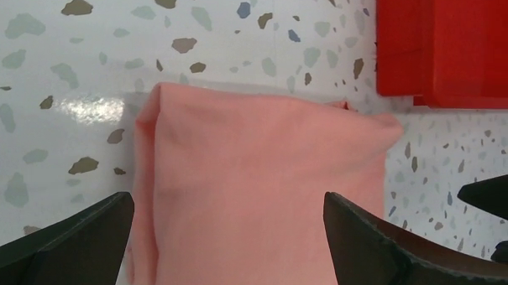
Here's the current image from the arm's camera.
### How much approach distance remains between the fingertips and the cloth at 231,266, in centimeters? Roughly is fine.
The cloth at 231,266: 1 cm.

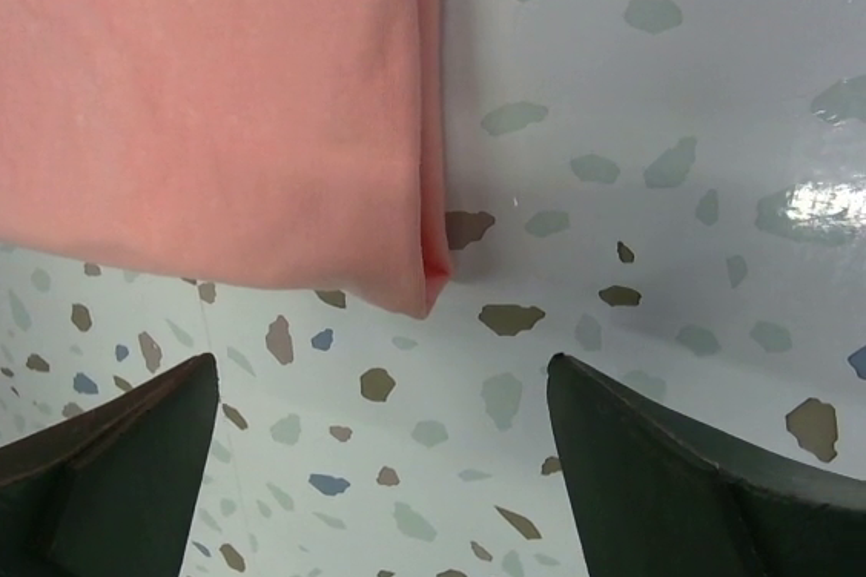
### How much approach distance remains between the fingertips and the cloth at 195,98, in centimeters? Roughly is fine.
The cloth at 195,98: 6 cm.

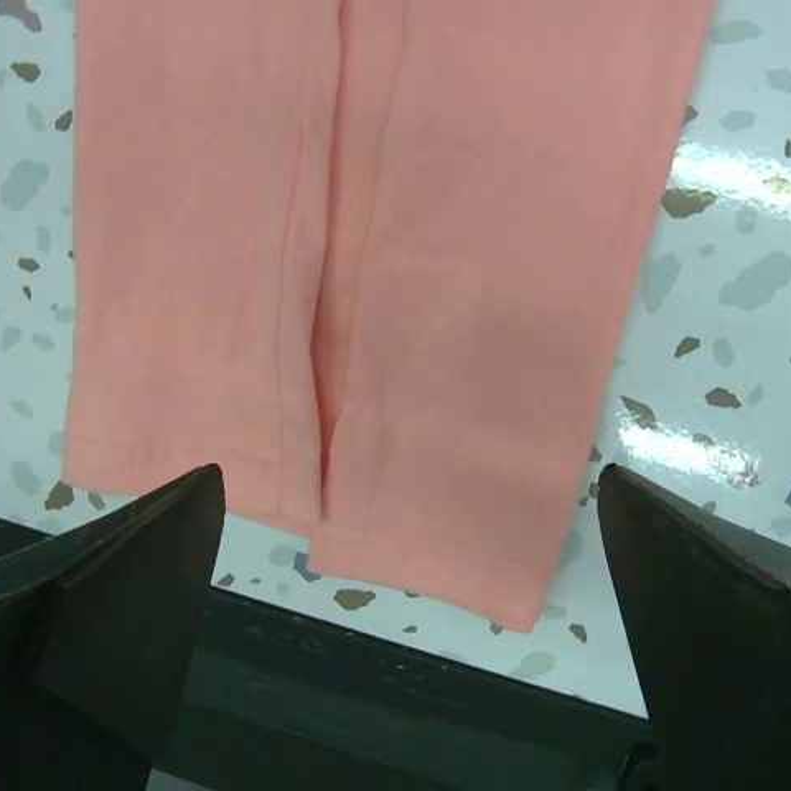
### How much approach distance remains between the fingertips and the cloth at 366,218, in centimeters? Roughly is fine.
The cloth at 366,218: 14 cm.

